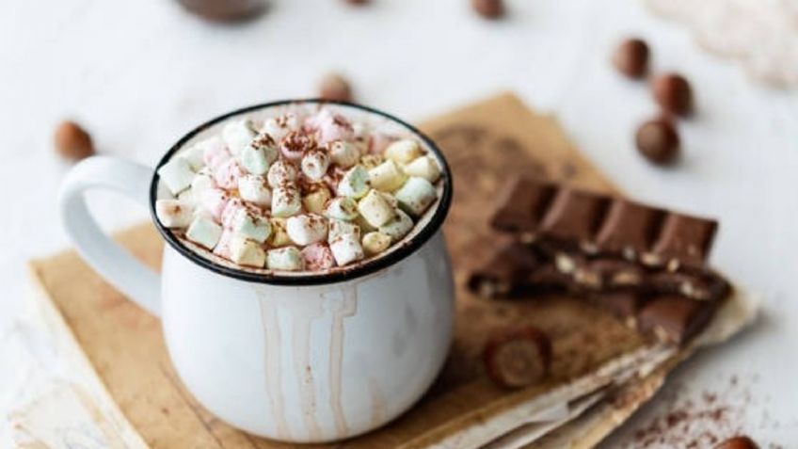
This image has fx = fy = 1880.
<question>I'd like the real length of the black mug rim, please. Measure in mm. Use a full sentence.</question>
<answer>The physical length of the black mug rim comes to roughly 77mm.</answer>
<question>What would you say the width of the chocolate bar at pixel column 606, row 257 is (mm)? Use a full sentence.</question>
<answer>The chocolate bar at pixel column 606, row 257 is roughly 33mm across.</answer>
<question>Compared to 32mm, is the whole hazelnut at pixel column 658, row 140 wider?</question>
<answer>No.</answer>
<question>For a two-finger grasp, how wide is the mini marshmallow at pixel column 246, row 220 (mm)? Use a full sentence.</question>
<answer>From the image, the width of the mini marshmallow at pixel column 246, row 220 is estimated at 8mm.</answer>
<question>The mini marshmallow at pixel column 246, row 220 or the chocolate bar at pixel column 606, row 257: which one is nearer the camera? Use a full sentence.</question>
<answer>Comparing how far the mini marshmallow at pixel column 246, row 220 and the chocolate bar at pixel column 606, row 257 are from the camera, the nearer is the mini marshmallow.</answer>
<question>Jaw opening for the white enamel mug (mm)? Use a full sentence.</question>
<answer>To fit around the white enamel mug, the fingers should spread 92mm.</answer>
<question>What is the real-world size of the mini marshmallow at pixel column 246, row 220 at its longest (mm)? Use a full sentence.</question>
<answer>Physically, the mini marshmallow at pixel column 246, row 220 is about 13mm in length.</answer>
<question>What is the true length of the chocolate bar at pixel column 606, row 257, not its size in pixels (mm)? Use a full sentence.</question>
<answer>Measured end to end, the chocolate bar at pixel column 606, row 257 is approximately 76mm.</answer>
